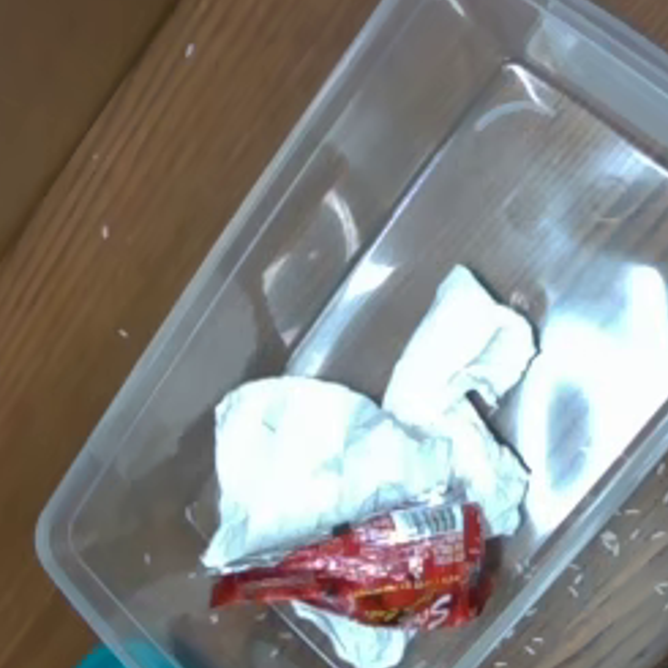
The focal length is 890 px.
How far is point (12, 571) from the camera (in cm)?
53.1
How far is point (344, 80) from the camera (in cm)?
33.9
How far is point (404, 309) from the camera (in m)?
0.44
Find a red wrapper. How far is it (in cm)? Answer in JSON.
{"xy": [391, 571], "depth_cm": 41.4}
